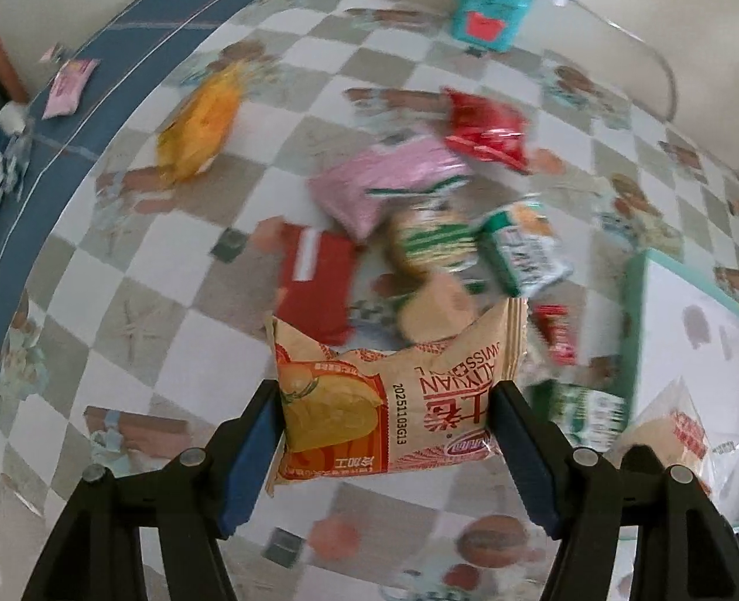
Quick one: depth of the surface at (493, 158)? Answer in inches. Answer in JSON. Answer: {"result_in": 9.6}
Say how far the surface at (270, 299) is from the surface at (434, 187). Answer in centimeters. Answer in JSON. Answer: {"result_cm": 12.8}
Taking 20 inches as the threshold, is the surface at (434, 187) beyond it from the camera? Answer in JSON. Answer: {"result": false}
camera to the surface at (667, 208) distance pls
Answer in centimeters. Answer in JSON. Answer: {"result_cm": 28.2}
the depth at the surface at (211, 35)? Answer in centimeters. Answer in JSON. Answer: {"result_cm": 30.9}
